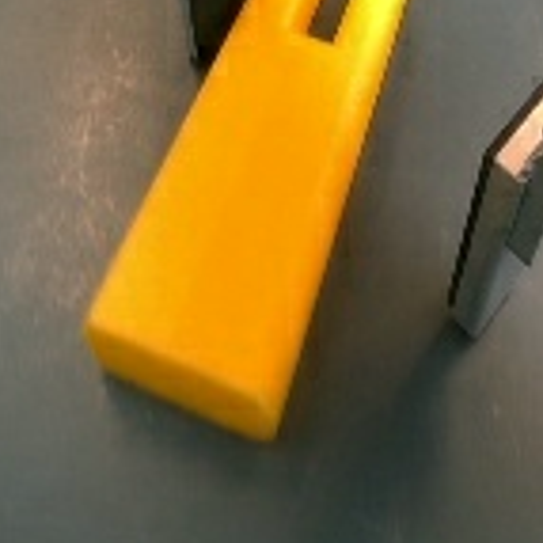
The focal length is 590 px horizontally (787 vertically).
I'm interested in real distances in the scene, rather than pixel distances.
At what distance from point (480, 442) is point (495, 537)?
1.4 cm

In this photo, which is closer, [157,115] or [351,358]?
[351,358]

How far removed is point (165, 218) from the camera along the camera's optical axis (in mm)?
124

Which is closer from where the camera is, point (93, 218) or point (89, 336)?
point (89, 336)

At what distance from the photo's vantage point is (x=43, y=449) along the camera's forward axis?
0.119m

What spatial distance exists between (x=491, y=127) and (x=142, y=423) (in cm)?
10.7

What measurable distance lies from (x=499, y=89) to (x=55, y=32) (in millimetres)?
128

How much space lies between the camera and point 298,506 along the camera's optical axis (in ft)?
0.372

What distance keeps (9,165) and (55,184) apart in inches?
0.52

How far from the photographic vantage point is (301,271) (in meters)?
0.120

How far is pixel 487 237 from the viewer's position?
10.6 cm

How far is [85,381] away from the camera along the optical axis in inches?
4.94

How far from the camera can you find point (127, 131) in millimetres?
157

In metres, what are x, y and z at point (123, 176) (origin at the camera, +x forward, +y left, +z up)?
(0.150, 0.037, 0.018)

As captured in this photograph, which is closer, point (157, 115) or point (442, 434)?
point (442, 434)

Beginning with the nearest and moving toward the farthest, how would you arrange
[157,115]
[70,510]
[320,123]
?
[70,510], [320,123], [157,115]

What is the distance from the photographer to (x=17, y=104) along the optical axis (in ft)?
0.530

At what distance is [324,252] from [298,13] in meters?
0.057

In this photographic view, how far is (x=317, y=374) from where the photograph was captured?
0.126 metres

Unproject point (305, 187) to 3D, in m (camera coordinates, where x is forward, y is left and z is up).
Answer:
(0.128, -0.008, 0.014)

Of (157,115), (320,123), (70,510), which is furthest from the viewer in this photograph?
(157,115)

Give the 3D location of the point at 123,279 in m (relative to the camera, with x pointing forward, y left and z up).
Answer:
(0.118, 0.029, -0.001)
